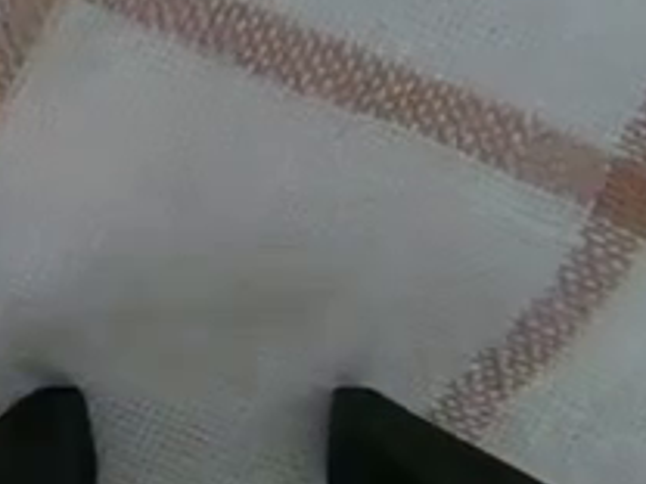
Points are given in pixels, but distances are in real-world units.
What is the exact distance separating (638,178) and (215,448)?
5.2 cm

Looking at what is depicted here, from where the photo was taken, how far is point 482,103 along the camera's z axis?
0.358ft

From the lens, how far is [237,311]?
10.7 cm

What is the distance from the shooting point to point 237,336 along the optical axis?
0.351ft

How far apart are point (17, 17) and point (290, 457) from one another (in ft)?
0.18

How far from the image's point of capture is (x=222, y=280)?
10.6cm

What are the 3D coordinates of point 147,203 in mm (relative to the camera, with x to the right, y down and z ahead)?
(-18, -4, 104)

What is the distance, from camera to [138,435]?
0.11 m

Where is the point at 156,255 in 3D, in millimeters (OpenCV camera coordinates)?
(-18, 1, 104)

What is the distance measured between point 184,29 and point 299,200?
0.02 metres

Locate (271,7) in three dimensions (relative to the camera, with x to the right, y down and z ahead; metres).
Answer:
(-0.006, -0.024, 0.104)

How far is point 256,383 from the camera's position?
0.353ft

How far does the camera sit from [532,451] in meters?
0.11

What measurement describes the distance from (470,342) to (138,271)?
0.118 ft

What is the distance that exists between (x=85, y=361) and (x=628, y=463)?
0.06 m

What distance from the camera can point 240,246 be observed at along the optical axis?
10.6 cm

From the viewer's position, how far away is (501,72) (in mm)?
109

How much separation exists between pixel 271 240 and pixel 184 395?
0.02m
